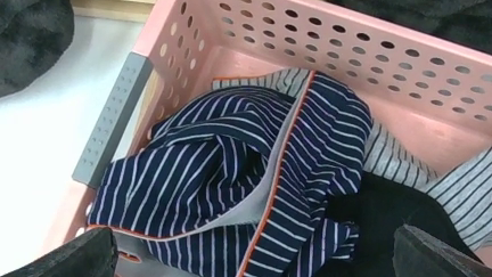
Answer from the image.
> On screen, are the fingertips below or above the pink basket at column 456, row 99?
The fingertips appear below the pink basket at column 456, row 99 in the image.
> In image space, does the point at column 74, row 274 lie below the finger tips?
Yes.
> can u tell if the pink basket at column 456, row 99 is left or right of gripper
Confirmed: right.
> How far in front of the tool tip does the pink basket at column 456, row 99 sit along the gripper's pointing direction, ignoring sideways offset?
Close to 15.3 centimeters.
